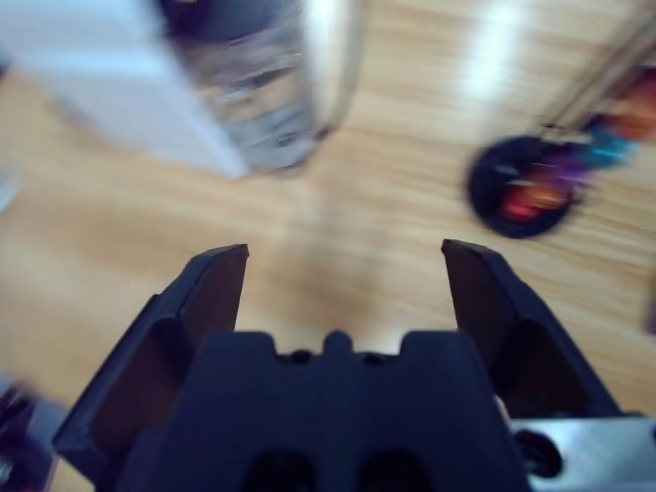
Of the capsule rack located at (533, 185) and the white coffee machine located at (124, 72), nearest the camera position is the white coffee machine.
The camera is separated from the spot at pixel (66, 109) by 0.370 meters.
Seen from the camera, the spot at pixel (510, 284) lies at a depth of 0.084 meters.
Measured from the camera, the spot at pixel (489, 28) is 0.348 meters away.
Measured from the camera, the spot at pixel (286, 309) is 0.301 meters away.
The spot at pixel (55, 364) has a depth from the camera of 0.305 meters.
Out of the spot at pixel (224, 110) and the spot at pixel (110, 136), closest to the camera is the spot at pixel (224, 110).
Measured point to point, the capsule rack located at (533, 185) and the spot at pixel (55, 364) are 0.476 meters apart.
